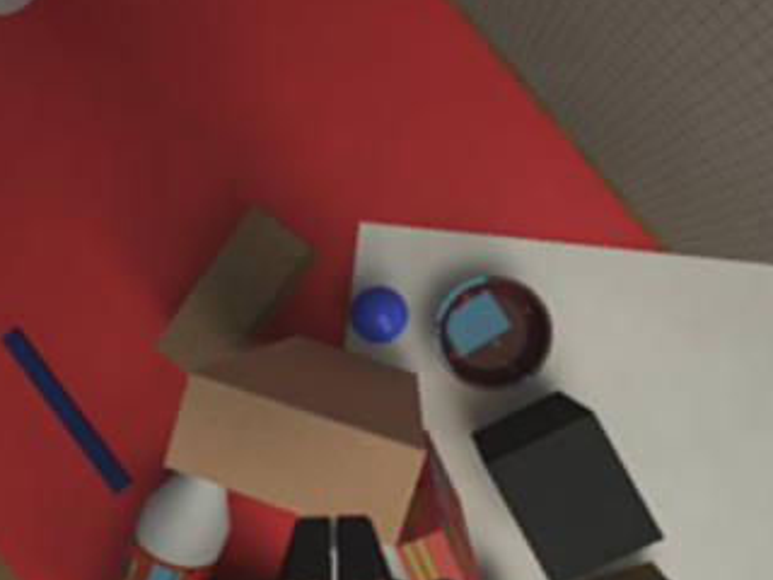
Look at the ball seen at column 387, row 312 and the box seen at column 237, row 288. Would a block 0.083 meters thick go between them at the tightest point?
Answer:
No.
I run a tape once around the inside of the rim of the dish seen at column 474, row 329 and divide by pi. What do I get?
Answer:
Approximately 0.074 meters.
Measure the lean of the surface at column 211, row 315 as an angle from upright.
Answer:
Approximately 90°.
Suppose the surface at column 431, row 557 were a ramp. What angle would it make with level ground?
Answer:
Approximately 0°.
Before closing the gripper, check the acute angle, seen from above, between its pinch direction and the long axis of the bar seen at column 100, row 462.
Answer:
Approximately 54°.
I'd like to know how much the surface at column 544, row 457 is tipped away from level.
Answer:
Approximately 0°.
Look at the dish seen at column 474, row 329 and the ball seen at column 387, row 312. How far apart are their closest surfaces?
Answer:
Approximately 0.019 meters.
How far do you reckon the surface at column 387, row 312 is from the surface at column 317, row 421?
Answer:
Approximately 0.180 meters.
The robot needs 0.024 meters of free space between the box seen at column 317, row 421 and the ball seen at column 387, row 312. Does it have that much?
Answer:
No.
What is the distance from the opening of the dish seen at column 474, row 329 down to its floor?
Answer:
Approximately 0.023 meters.
